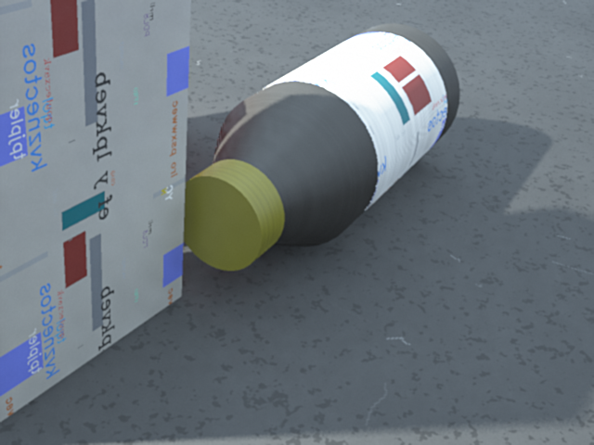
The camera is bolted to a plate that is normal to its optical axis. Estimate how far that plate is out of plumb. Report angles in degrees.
around 31 deg
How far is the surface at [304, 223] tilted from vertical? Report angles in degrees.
around 14 deg
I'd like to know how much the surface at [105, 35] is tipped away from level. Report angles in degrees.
around 90 deg
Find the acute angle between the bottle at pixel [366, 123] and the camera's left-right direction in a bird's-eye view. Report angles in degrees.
around 61 deg
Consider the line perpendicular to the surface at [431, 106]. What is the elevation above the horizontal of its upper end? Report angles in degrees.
around 22 deg
